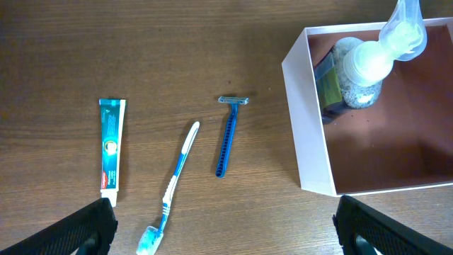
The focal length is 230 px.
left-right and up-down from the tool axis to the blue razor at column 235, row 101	right: 1.2 cm and down: 3.9 cm
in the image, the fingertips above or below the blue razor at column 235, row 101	below
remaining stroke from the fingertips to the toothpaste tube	22.8 cm
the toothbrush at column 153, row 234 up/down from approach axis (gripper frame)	down: 17.7 cm
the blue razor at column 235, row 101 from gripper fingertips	24.6 cm
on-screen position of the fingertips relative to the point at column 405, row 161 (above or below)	below
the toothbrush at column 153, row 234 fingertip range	23.8 cm
